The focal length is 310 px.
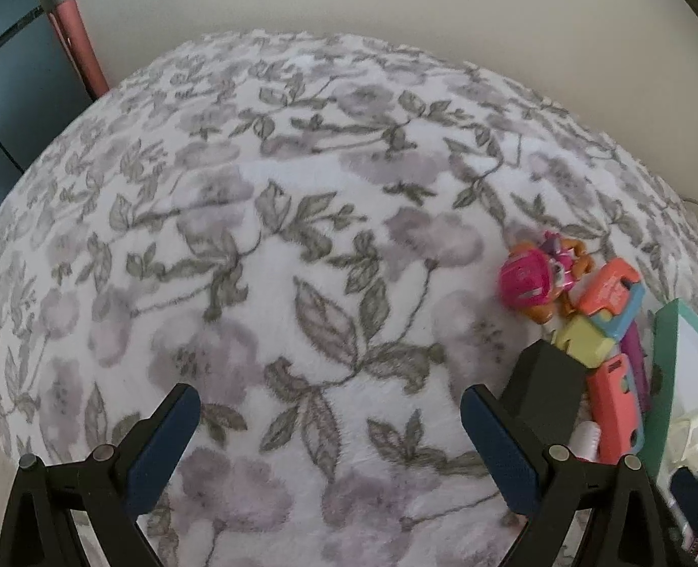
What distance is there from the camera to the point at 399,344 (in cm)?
16.6

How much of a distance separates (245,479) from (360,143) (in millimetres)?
253

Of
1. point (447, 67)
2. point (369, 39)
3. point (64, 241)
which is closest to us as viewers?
point (64, 241)

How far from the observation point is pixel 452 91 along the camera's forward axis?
290mm

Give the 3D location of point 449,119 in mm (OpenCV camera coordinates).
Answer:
(99, -159, 262)

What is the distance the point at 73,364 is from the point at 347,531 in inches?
8.53

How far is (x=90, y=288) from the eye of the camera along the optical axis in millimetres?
184

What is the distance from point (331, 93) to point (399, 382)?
286 millimetres

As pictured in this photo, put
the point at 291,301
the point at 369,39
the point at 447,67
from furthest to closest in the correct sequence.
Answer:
the point at 369,39 > the point at 447,67 > the point at 291,301

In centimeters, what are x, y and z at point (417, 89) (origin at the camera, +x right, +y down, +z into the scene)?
(7.8, -21.4, 28.9)

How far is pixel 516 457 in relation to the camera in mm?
68

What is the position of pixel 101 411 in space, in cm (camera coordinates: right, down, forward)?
(-16.1, 8.2, 14.3)

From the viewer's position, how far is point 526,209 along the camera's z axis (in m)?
0.211

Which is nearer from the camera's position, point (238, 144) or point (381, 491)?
point (381, 491)

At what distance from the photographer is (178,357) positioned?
0.530 ft

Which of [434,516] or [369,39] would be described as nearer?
[434,516]

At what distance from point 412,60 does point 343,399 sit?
1.339 feet

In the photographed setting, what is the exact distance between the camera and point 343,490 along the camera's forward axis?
131 mm

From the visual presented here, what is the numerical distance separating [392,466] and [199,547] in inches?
4.71

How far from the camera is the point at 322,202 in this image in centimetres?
20.9

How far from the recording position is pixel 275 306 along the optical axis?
177mm

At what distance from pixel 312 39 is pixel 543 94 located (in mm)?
356

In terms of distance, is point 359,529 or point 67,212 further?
point 67,212
